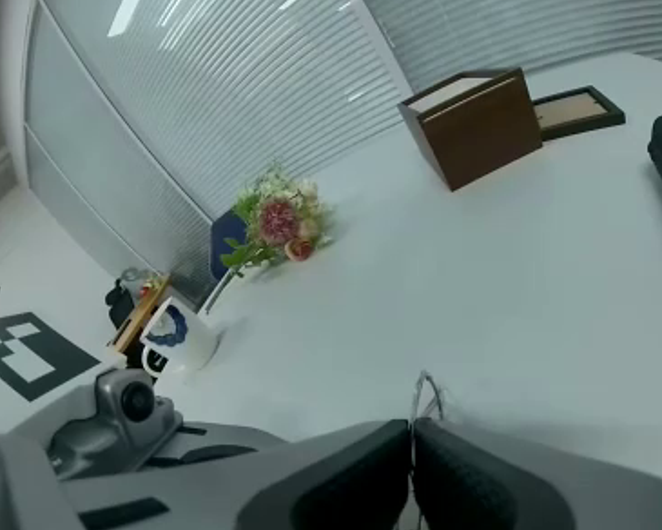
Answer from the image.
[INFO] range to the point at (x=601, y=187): 15.4 centimeters.
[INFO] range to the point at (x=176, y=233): 163.9 centimeters.
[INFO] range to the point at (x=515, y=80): 21.3 centimeters.
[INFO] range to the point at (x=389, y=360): 18.5 centimeters.
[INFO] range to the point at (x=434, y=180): 34.6 centimeters.
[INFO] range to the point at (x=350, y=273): 30.6 centimeters.
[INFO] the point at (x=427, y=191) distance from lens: 33.5 centimeters.
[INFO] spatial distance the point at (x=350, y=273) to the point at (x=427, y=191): 14.7 centimeters.
